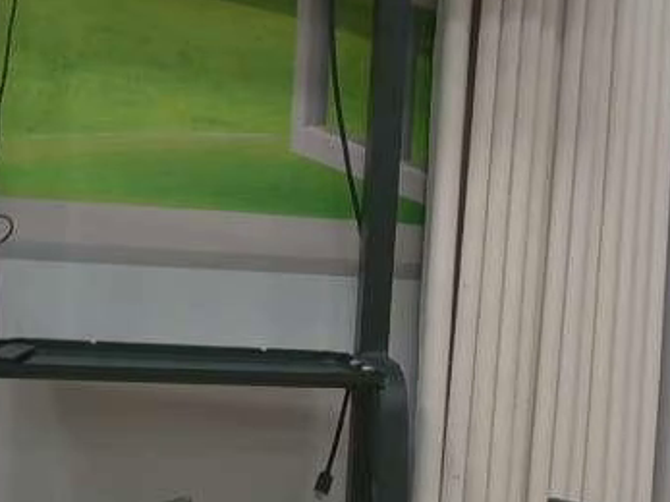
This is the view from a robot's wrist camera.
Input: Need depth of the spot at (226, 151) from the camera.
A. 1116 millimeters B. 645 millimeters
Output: A
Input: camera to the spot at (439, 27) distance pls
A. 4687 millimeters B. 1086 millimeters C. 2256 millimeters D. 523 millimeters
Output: B
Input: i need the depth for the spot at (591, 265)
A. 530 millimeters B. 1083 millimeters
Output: B
